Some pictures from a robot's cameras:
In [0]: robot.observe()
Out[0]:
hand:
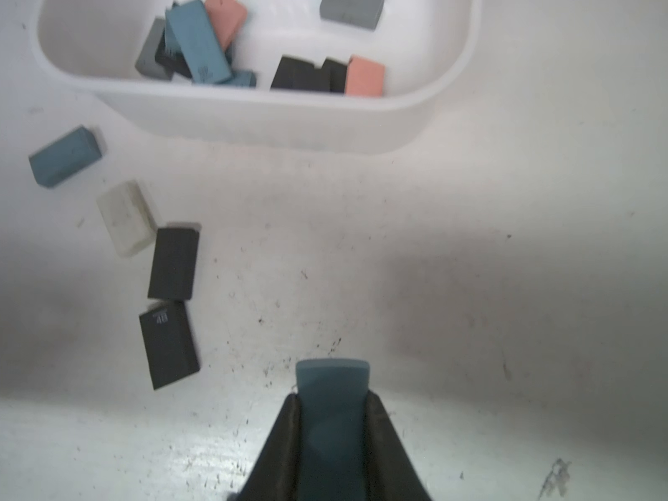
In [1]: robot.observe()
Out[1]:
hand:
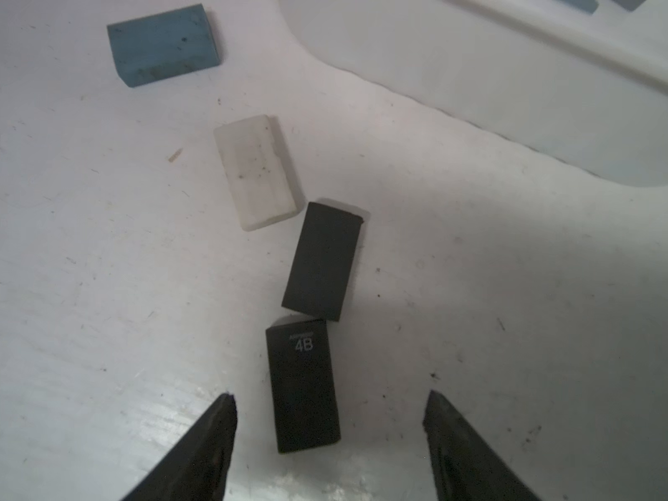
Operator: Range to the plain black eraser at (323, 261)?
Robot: 4.7 inches.
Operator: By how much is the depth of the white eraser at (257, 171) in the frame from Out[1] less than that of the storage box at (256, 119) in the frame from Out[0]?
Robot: 1.5 inches.
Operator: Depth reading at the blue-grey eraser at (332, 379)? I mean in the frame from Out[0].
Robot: 3.4 inches.
